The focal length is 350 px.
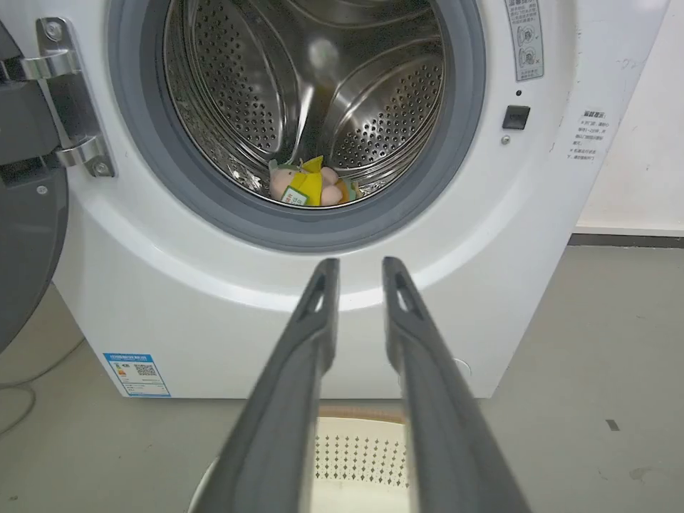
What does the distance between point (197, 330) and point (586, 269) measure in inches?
38.20

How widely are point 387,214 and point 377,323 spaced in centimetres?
15.7

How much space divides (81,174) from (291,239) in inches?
8.72

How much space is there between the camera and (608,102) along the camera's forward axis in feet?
0.959

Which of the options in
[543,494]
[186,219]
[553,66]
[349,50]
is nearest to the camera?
[553,66]

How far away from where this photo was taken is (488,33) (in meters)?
0.285

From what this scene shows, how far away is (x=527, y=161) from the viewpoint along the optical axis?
0.346 meters

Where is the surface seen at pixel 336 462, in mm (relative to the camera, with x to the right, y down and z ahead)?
(-8, 278, 475)

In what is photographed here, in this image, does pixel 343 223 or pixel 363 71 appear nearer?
pixel 343 223

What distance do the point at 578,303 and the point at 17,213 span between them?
1.000 meters

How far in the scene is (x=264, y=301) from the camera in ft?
1.496

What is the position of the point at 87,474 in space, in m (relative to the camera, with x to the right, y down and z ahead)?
(-0.367, 0.315, 0.518)

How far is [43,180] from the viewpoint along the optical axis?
1.013 feet

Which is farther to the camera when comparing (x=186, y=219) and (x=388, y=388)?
(x=388, y=388)

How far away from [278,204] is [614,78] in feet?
1.307

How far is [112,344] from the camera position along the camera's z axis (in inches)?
19.80

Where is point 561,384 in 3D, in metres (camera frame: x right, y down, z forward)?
(0.415, 0.245, 0.632)

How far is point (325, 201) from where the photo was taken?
540mm

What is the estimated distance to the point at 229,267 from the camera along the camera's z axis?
0.442m

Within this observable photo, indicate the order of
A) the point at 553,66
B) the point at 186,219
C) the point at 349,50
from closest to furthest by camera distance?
the point at 553,66 < the point at 186,219 < the point at 349,50

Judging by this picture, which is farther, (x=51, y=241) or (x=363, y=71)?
(x=363, y=71)

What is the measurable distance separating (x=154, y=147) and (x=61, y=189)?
0.295 ft

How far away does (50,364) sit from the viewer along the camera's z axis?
66.8 cm
